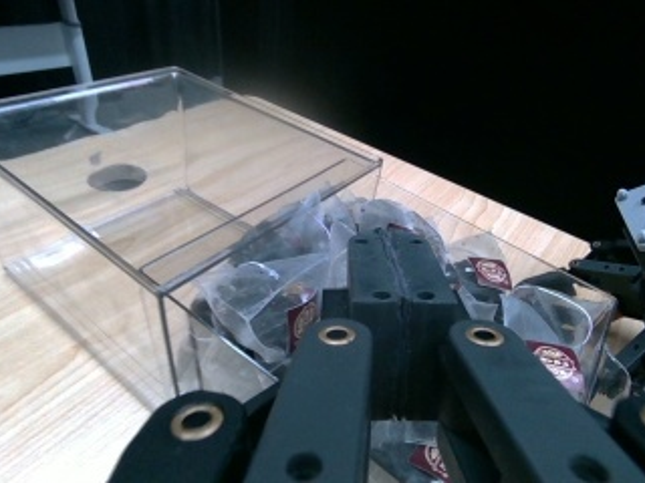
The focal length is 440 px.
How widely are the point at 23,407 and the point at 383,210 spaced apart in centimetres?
21.3

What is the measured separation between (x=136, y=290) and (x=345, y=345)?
0.127 m

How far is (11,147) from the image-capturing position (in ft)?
0.867

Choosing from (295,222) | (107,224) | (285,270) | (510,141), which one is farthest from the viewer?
(510,141)

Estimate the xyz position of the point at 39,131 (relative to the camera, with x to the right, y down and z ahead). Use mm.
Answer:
(-174, -68, 274)

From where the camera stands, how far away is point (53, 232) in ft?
0.663

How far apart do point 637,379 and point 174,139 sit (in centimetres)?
35.7

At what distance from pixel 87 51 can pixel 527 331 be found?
2.035 metres

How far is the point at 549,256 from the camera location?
0.392 meters

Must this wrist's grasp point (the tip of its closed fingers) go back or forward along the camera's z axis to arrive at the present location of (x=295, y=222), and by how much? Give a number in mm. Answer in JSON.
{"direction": "forward", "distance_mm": 91}

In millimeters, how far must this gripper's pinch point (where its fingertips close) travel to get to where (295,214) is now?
99

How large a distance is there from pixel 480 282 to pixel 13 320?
0.275 meters

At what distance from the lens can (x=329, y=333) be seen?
2.92 inches

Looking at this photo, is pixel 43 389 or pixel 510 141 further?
pixel 510 141

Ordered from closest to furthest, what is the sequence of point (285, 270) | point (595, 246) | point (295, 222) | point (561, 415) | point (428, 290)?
point (561, 415), point (428, 290), point (285, 270), point (295, 222), point (595, 246)

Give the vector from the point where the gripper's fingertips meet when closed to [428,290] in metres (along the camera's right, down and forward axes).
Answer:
(0.006, 0.002, -0.028)

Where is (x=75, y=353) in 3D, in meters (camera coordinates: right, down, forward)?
(-0.144, 0.066, 0.261)

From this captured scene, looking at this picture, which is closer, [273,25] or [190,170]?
[190,170]

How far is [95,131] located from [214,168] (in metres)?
0.089

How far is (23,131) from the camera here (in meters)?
0.266

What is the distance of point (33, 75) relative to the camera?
1779 mm

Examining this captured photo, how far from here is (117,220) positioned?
0.359 meters

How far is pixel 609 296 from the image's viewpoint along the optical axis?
7.94 inches

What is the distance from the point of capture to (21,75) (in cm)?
174.8

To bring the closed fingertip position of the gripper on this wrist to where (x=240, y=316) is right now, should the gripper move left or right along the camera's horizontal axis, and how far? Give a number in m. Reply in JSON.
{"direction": "left", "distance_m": 0.044}

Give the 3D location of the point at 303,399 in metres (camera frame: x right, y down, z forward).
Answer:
(-0.002, 0.021, 0.058)

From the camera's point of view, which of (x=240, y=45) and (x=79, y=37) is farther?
(x=79, y=37)
